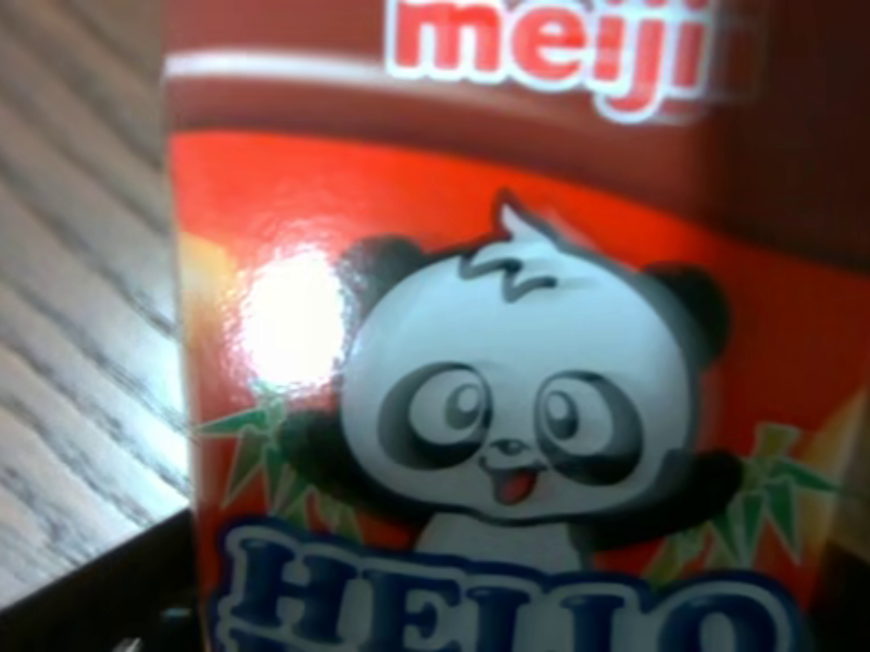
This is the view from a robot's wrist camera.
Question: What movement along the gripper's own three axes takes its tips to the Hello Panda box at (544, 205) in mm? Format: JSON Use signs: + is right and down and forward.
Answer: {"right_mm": 7, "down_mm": -58, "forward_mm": -16}

